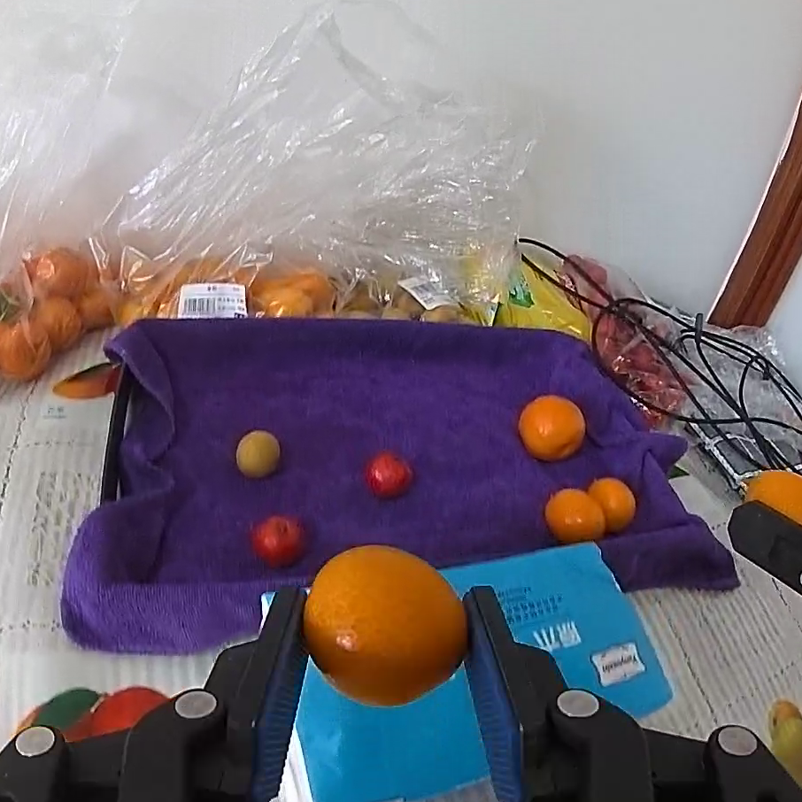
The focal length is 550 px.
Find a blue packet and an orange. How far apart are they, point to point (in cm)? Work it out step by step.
Blue packet: pixel (356, 757), depth ≈ 15.5 cm
Orange: pixel (385, 625), depth ≈ 10.0 cm
Difference across the image ≈ 6.3 cm
Depth difference = 15.5 − 10.0 = 5.5 cm
Total distance = √(difference across the image² + depth difference²) = √(6.3² + 5.5²) = 8.4 cm
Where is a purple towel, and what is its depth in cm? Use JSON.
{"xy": [429, 405], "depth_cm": 37.2}
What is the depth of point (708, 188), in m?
0.50
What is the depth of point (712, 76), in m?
0.39
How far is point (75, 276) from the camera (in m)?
0.34
